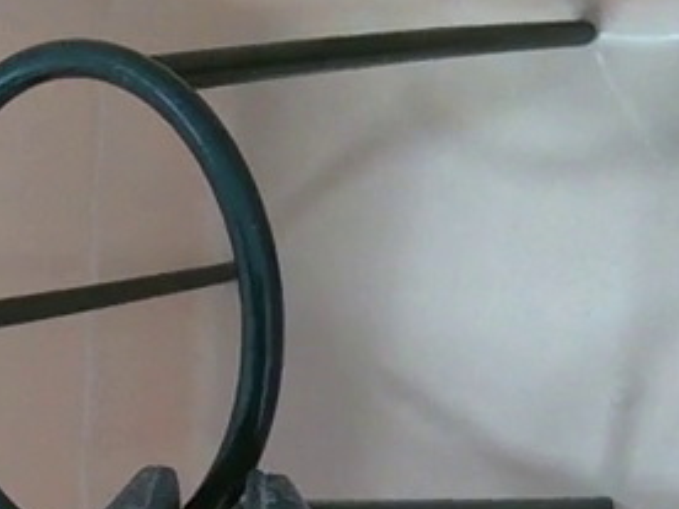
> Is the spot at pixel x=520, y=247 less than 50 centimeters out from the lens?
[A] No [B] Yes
B
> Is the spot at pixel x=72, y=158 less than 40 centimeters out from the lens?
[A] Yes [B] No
A
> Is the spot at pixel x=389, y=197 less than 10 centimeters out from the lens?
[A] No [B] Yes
A
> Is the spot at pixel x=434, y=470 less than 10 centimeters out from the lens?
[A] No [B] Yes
A
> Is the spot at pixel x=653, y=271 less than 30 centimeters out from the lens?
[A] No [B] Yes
B
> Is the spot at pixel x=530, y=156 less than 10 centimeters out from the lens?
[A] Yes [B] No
B
